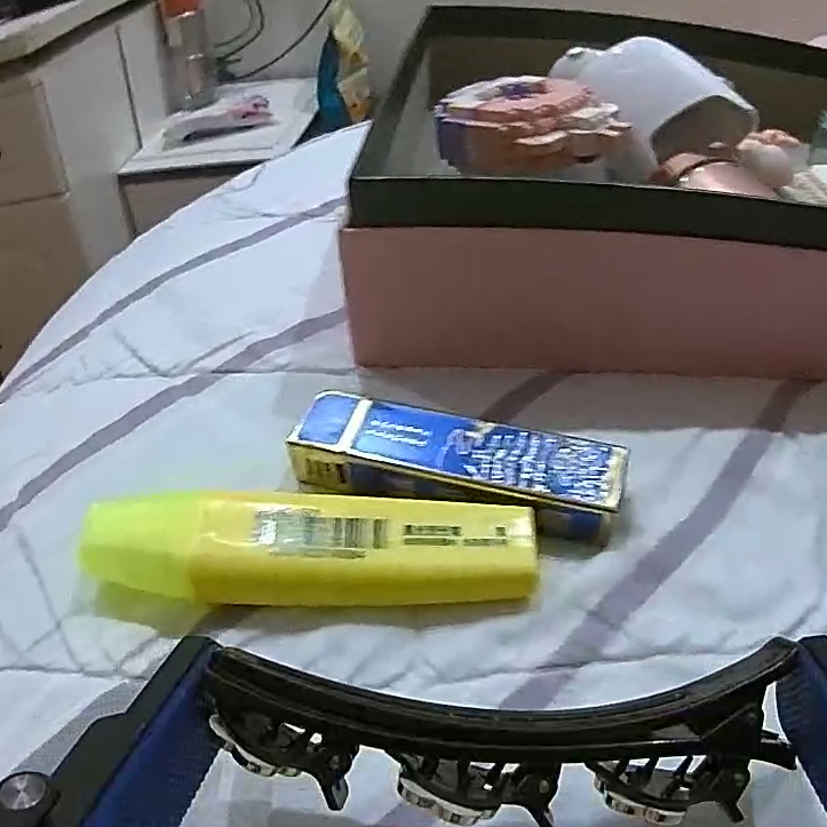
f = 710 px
[request] Where in the image can you see the yellow highlighter?
[reply] 334,546
